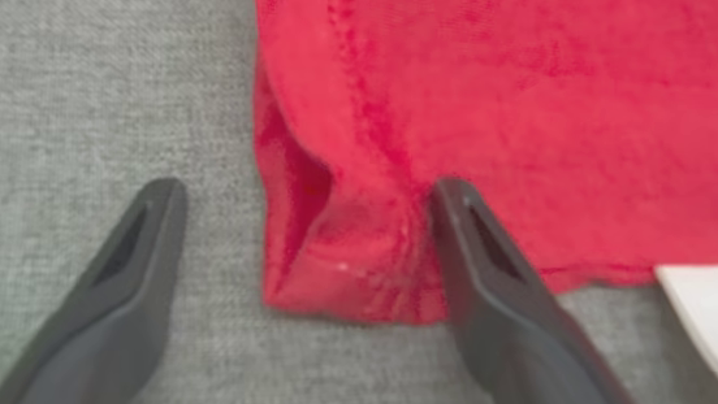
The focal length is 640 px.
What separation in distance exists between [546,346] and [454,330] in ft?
0.054

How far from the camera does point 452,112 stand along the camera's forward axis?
107mm

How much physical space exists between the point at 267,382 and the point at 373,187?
31mm

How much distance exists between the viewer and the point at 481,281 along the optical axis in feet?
0.271

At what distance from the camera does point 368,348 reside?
93mm

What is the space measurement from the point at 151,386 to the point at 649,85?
0.097 metres

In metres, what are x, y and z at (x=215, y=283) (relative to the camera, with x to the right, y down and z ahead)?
(-0.021, 0.012, 0.093)

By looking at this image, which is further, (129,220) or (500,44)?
(500,44)

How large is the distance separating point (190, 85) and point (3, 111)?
30 mm

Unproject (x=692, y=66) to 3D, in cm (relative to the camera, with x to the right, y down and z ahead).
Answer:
(6.1, -2.5, 11.8)

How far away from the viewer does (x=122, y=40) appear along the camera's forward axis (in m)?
0.108

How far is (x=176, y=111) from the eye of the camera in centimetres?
10.4

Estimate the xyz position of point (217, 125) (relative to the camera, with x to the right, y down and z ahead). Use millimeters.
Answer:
(-23, -13, 103)

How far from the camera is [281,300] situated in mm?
91

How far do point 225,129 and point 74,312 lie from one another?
40 millimetres

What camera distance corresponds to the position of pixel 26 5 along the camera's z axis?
10.9cm

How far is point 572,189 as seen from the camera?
0.105 metres

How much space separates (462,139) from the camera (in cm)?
10.6

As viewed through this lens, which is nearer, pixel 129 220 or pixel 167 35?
pixel 129 220

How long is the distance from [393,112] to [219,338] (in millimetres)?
44
